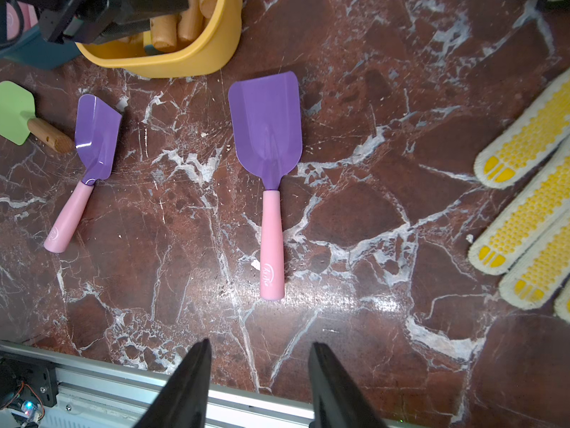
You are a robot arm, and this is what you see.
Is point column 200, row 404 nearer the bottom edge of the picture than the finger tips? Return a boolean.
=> True.
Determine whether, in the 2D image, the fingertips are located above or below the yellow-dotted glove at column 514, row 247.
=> Below.
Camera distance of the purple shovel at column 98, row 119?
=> 11.6 inches.
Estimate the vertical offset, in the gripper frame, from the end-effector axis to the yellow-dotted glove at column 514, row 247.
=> Down by 0.9 inches.
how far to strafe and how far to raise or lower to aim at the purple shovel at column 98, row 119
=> Left by 7.8 inches; up by 2.1 inches.
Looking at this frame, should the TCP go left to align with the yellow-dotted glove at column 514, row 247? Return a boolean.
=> False
